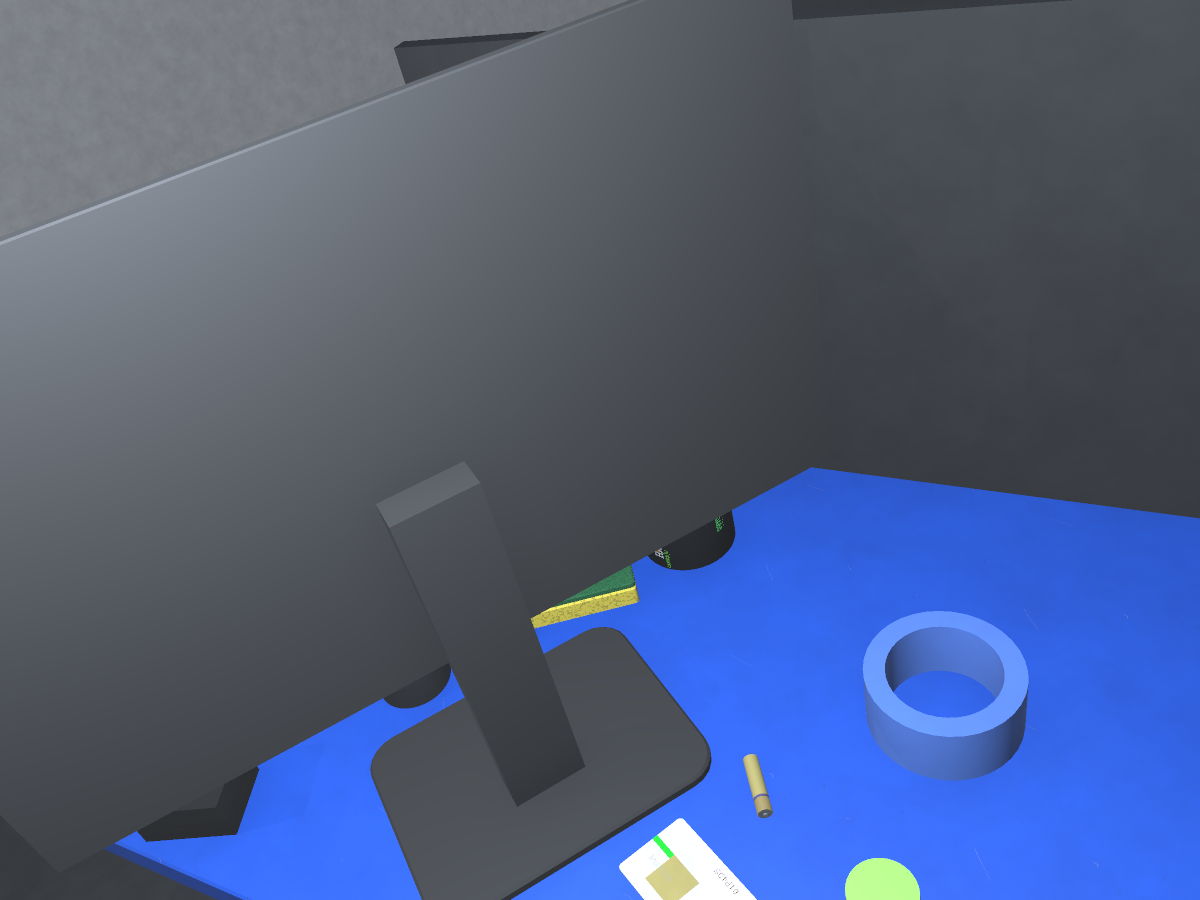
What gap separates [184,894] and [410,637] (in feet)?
4.656

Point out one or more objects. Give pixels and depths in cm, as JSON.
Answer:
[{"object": "monitor", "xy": [369, 384], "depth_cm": 54.0}]

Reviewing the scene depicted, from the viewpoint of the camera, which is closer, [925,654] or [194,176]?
[194,176]

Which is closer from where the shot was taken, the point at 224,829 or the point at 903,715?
the point at 903,715

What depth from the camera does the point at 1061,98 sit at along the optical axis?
0.870 m

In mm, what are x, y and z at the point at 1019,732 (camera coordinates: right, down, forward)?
(274, 185, 675)

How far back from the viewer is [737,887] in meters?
0.652

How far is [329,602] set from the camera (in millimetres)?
595

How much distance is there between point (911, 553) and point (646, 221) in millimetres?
410

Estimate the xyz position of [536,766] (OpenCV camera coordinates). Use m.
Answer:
(-0.044, 0.218, 0.709)

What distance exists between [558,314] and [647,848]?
0.362m

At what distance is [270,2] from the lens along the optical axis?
3853 mm

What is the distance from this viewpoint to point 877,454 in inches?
47.37

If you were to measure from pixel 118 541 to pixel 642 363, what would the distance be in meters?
0.301

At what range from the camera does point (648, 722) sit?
75.3 cm

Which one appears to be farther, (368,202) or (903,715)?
(903,715)

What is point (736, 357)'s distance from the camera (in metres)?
0.651

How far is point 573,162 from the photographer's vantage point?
0.533m
